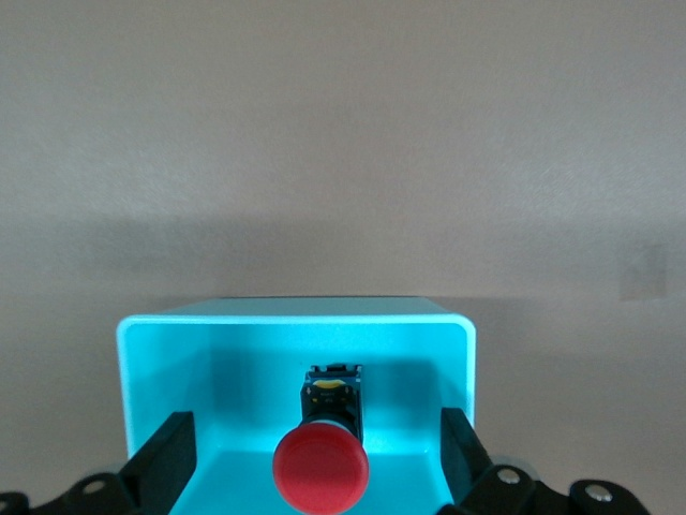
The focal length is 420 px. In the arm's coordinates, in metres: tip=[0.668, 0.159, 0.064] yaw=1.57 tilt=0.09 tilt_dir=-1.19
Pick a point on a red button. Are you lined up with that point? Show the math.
Red button: pixel (322, 467)
Going straight down, the gripper lands at: (320, 417)
Gap right in the picture ≈ 0.002 m
Gap up in the picture ≈ -0.016 m
Picture right, in the arm's axes = (cos(yaw), sin(yaw)) = (cos(1.57), sin(1.57)) = (0.001, 1.000)
Picture up, in the arm's axes = (-sin(yaw), cos(yaw)) = (-1.000, 0.001)
Move = gap right × picture right + gap up × picture up = 0.002 × (0.001, 1.000) + (-0.016) × (-1.000, 0.001) = (0.016, 0.002) m
New position = tip + move = (0.668, 0.159) + (0.016, 0.002) = (0.684, 0.161) m
Length of the move = √(0.016² + 0.002²) = 0.016 m
Lined up (within 0.02 m)? 0.016 < 0.02, so yes
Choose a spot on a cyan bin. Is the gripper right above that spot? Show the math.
Cyan bin: pixel (291, 320)
Going straight down, the gripper lands at: (320, 417)
Gap right in the picture ≈ -0.011 m
Gap up in the picture ≈ 0.038 m
Picture right, in the arm's axes = (cos(yaw), sin(yaw)) = (cos(1.57), sin(1.57)) = (0.001, 1.000)
Picture up, in the arm's axes = (-sin(yaw), cos(yaw)) = (-1.000, 0.001)
Move = gap right × picture right + gap up × picture up = -0.011 × (0.001, 1.000) + 0.038 × (-1.000, 0.001) = (-0.038, -0.011) m
New position = tip + move = (0.668, 0.159) + (-0.038, -0.011) = (0.630, 0.148) m
Length of the move = √((-0.038)² + (-0.011)²) = 0.040 m
Lined up (within 0.02 m)? 0.040 ≥ 0.02, so no
